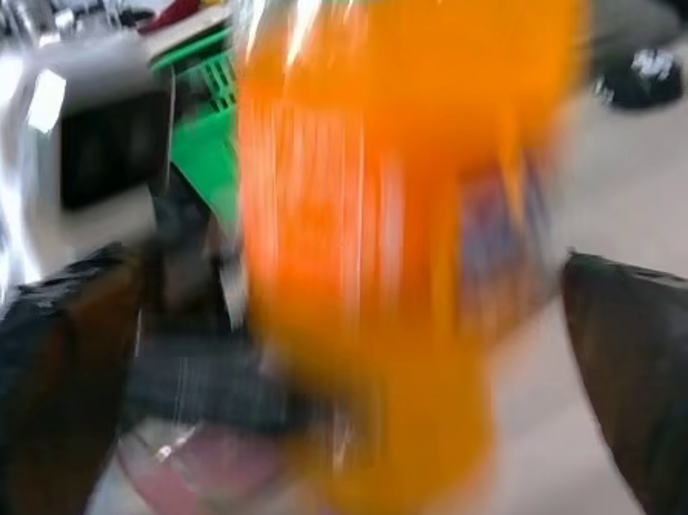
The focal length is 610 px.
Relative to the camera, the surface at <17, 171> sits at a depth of 15.3 cm.
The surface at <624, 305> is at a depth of 8.6 cm.
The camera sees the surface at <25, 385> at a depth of 6.0 cm.
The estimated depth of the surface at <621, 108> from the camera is 53.8 cm.
